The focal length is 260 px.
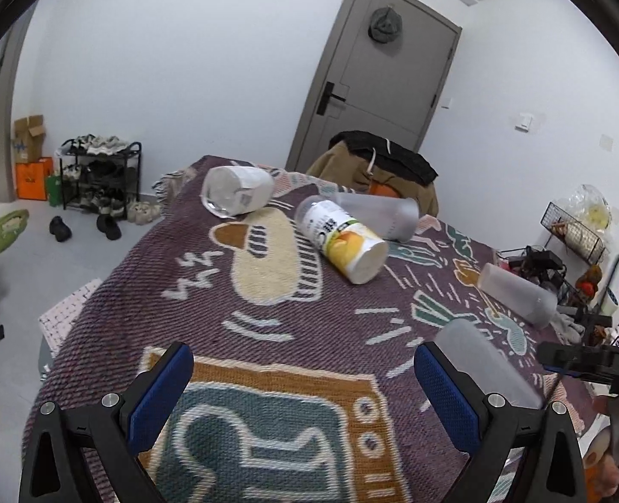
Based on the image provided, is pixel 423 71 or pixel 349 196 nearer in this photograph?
pixel 349 196

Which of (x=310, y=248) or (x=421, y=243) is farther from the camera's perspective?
(x=421, y=243)

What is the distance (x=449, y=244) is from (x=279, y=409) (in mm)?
582

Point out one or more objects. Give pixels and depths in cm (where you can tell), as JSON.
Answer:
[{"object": "white-and-yellow labelled can", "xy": [344, 240], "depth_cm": 30.2}, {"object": "clear plastic jar", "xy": [235, 191]}, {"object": "frosted tumbler", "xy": [379, 215], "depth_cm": 44.2}]

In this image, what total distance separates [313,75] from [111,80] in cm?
136.7

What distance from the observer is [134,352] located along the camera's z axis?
142 millimetres

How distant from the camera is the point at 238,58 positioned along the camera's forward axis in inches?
49.37

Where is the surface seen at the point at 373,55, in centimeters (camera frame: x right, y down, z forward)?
(42.9, -129.4, 134.3)

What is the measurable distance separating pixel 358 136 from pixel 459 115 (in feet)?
2.884

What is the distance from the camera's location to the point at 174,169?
1576 mm

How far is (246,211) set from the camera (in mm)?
371

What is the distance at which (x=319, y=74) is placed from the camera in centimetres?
139.2

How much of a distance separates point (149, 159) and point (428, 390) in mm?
1941

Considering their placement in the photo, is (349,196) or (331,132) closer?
(349,196)

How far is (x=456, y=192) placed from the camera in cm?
134.6

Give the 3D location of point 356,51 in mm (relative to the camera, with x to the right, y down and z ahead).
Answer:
(309, -1292, 1320)

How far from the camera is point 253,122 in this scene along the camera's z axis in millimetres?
1515

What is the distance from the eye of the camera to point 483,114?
1132 millimetres
